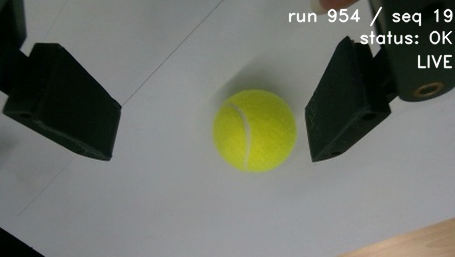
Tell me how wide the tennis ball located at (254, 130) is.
0.062 meters

